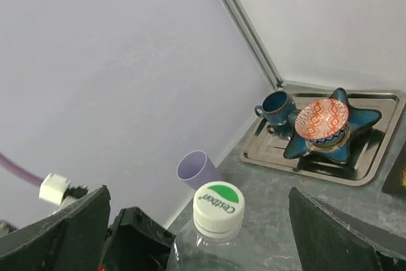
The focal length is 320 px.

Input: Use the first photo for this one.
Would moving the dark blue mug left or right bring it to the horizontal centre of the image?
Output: left
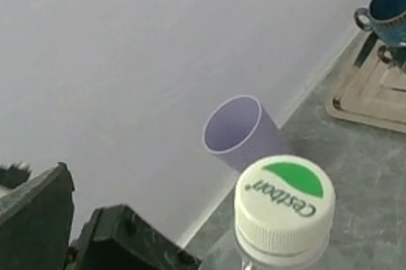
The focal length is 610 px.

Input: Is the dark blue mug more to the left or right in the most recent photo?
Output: right
